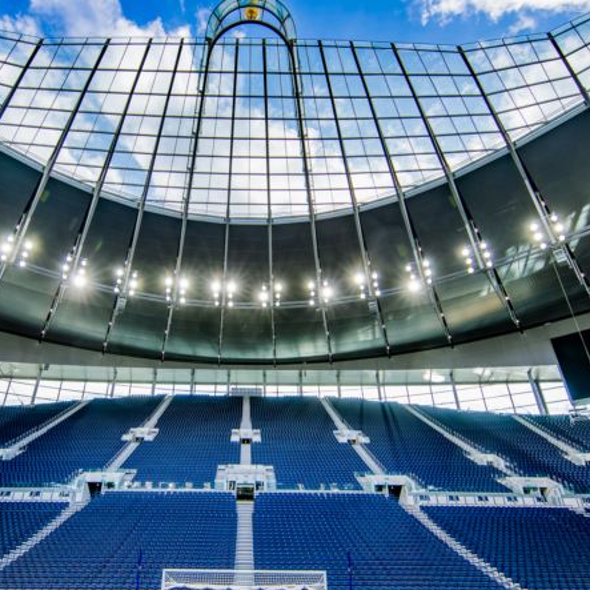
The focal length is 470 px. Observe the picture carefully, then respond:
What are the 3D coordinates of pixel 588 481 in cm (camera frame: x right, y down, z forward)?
(1629, 1055, 2754)

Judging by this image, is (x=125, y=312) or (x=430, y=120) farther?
(x=125, y=312)

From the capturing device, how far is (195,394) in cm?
3929

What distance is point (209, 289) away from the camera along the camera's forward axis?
32948 millimetres

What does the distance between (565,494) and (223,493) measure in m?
18.5

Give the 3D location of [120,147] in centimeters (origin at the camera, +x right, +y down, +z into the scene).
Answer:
(-1030, -861, 2690)

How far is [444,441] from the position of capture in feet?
109

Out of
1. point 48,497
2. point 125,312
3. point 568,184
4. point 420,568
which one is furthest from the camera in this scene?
point 125,312

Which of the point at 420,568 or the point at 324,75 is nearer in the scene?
the point at 420,568

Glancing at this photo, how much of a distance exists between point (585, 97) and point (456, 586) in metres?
23.9

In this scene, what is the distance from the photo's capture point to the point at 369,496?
25050 mm

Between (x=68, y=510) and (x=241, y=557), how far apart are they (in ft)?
31.4

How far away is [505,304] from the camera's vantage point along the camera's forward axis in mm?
32959

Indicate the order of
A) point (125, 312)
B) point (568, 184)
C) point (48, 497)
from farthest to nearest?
point (125, 312) → point (568, 184) → point (48, 497)

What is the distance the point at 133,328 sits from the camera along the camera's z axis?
111 ft

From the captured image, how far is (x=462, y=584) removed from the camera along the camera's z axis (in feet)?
57.6

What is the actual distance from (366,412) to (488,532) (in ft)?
53.4

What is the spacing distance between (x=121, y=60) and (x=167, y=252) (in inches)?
450

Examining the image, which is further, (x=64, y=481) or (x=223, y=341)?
(x=223, y=341)

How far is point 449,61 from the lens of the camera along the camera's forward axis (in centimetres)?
2591

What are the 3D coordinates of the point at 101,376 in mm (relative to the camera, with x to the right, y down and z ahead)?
(-17236, 7221, 39604)

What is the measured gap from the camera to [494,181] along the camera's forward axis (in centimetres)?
2864

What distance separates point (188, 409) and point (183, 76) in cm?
2377
